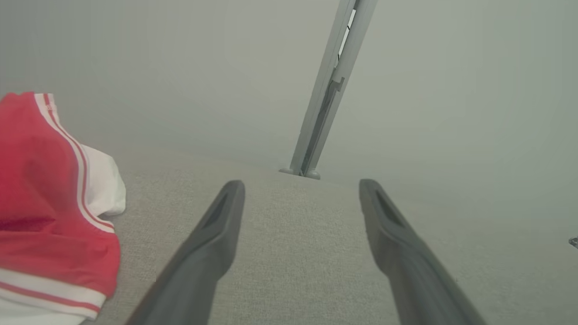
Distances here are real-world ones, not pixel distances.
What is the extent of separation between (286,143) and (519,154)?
2.144 feet

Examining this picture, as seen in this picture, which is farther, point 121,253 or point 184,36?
point 184,36

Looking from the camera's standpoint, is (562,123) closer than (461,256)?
No

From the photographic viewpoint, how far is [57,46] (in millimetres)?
615

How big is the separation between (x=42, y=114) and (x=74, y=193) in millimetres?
84

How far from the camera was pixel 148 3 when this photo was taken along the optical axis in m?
0.581

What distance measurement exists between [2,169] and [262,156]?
1.907ft

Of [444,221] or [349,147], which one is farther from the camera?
[349,147]

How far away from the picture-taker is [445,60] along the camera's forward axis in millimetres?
650

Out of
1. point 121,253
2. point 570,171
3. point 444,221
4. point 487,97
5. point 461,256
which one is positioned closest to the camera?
point 121,253

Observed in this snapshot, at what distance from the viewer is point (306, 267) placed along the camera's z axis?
29.5 cm

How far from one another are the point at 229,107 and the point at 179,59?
150 millimetres

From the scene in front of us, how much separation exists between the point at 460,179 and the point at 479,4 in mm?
461

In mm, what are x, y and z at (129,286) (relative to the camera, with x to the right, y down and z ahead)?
(-125, 98, 236)

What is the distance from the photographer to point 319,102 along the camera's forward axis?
69.6cm

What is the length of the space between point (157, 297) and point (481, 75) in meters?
0.816

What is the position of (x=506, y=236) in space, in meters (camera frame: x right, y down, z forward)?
(0.378, 0.131, 0.483)

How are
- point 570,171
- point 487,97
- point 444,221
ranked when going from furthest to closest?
point 570,171, point 487,97, point 444,221

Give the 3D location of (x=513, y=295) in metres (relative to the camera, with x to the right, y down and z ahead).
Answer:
(0.272, 0.162, 0.336)

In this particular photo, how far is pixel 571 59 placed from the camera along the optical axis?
638 millimetres

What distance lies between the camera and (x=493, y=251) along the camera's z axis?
0.419 meters

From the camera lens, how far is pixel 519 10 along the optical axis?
1.939 ft

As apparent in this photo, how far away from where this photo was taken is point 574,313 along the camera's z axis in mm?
337
